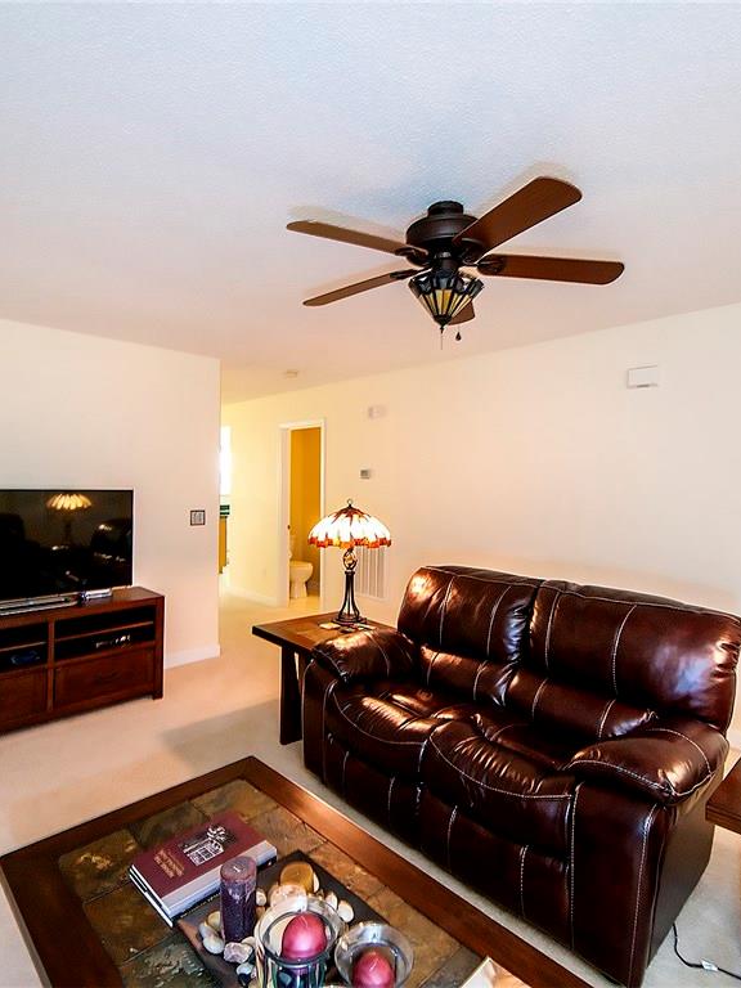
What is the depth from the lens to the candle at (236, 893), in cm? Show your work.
Edge pixels: (239, 855), (236, 942)
True size across the view ≈ 18.0 cm
Size in pixels = √((239 - 236)² + (942 - 855)²) = 87 px
Focal length ≈ 530 px
Depth = focal length · true size / size in pixels = 530 · 18.0 / 87 = 109.7 cm
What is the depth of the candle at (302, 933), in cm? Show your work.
Edge pixels: (305, 911), (305, 960)
True size across the view ≈ 8.8 cm
Size in pixels = 960 - 911 = 49 px
Depth = focal length · true size / size in pixels = 530 · 8.8 / 49 = 95.2 cm
